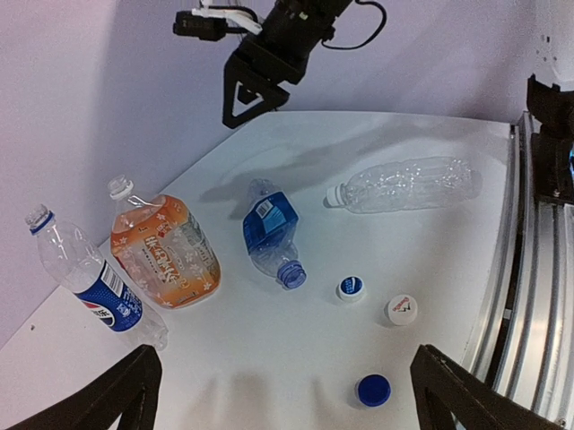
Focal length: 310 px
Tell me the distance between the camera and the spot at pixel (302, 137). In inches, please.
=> Roughly 27.4 inches.
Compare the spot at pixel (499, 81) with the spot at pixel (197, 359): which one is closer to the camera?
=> Closer: the spot at pixel (197, 359)
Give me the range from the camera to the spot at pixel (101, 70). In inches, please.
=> The spot at pixel (101, 70) sits about 20.9 inches away.
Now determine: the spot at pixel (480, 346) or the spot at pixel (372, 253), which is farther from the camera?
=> Farther: the spot at pixel (372, 253)
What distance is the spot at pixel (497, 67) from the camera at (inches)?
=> The spot at pixel (497, 67) sits about 19.2 inches away.
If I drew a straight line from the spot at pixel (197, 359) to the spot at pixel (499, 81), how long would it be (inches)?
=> It comes to 29.3 inches.
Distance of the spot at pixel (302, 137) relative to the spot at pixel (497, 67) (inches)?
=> Estimated: 18.7 inches.
